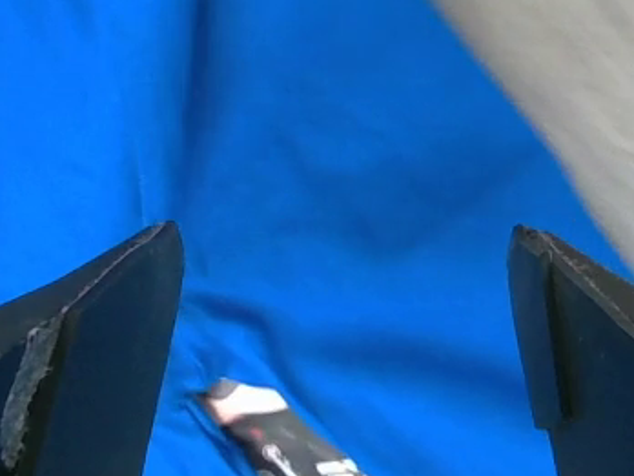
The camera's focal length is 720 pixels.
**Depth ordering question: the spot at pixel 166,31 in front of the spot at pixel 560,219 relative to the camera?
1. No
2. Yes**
2.

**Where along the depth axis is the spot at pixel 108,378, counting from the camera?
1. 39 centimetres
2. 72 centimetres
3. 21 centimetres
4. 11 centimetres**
4.

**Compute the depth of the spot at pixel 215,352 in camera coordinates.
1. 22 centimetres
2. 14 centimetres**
1.

